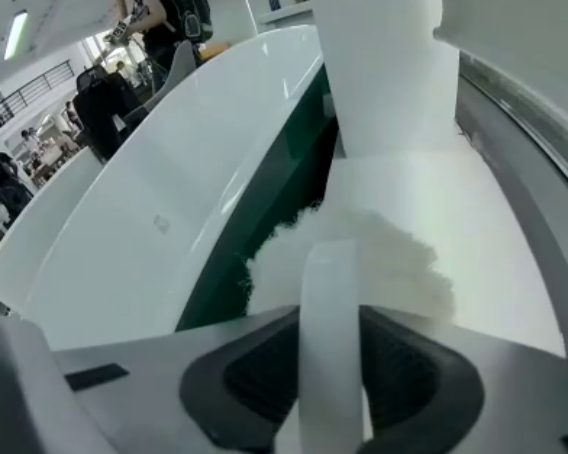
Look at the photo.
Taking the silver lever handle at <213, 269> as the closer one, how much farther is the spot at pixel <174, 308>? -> not in the image
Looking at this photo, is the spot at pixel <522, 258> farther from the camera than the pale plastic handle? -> yes
